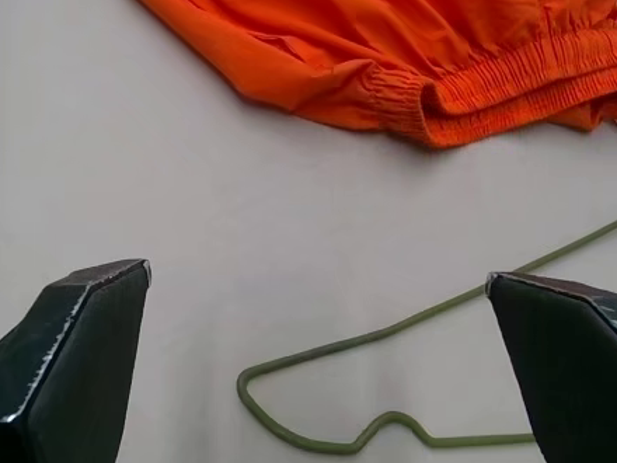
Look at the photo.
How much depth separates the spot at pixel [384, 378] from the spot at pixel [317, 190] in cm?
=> Taking the spot at pixel [384, 378] as the reference, the spot at pixel [317, 190] is farther away by 3.8 centimetres.
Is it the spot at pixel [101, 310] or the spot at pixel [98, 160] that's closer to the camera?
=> Looking at the spot at pixel [101, 310] and the spot at pixel [98, 160], the camera sits closer to the spot at pixel [101, 310].
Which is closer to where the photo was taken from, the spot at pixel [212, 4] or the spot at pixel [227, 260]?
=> Between the spot at pixel [227, 260] and the spot at pixel [212, 4], the nearer to the camera turns out to be the spot at pixel [227, 260].
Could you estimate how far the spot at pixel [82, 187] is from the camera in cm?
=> In camera coordinates, the spot at pixel [82, 187] has a depth of 22.9 centimetres.
